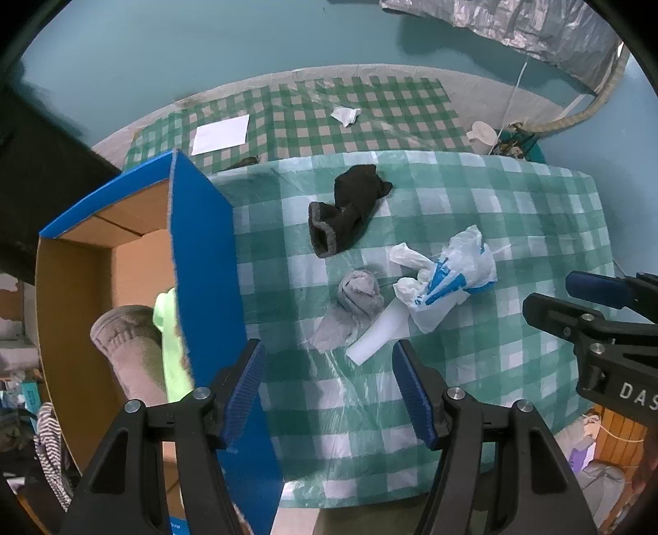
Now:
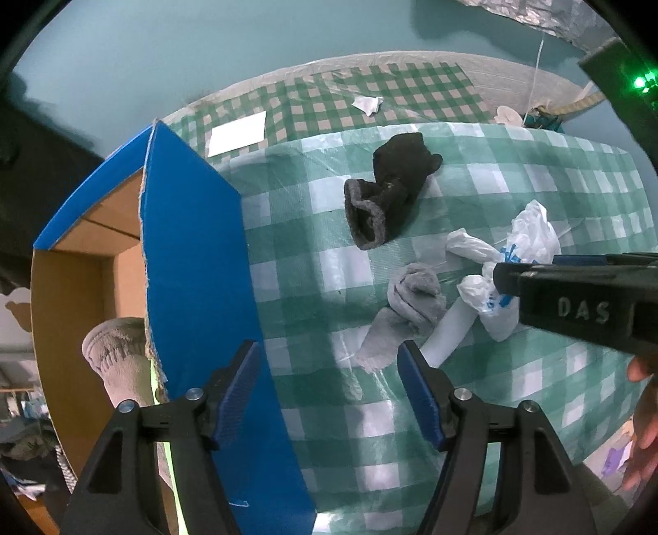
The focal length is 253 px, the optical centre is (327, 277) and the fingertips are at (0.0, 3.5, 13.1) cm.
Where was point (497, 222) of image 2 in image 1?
[437, 238]
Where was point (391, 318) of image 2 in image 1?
[339, 311]
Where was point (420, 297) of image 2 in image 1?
[360, 296]
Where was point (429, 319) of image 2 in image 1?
[367, 314]
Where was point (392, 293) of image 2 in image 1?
[340, 292]
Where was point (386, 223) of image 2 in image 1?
[337, 240]
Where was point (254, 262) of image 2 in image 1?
[238, 262]
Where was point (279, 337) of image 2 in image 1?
[253, 323]
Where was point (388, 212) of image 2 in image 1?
[339, 232]
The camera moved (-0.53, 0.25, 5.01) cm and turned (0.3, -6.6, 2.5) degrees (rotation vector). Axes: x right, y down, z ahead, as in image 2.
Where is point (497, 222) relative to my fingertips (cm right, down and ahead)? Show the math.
In image 1: (437, 238)
Lens distortion: too large to triangulate
Depth ≈ 16.9 cm
Right of the camera ≈ 13.9 cm
Down from the camera ≈ -4.5 cm
Offset = (right, down, depth) − fingertips = (13.9, -4.5, 16.9) − (0.0, 3.5, 13.1) = (13.9, -8.0, 3.8) cm
Between the fingers? no
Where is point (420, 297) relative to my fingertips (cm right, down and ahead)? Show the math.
In image 1: (360, 296)
Lens distortion: too large to triangulate
Depth ≈ 13.9 cm
Right of the camera ≈ 5.3 cm
Down from the camera ≈ 1.2 cm
Offset = (right, down, depth) − fingertips = (5.3, 1.2, 13.9) − (0.0, 3.5, 13.1) = (5.3, -2.3, 0.8) cm
Between the fingers? no
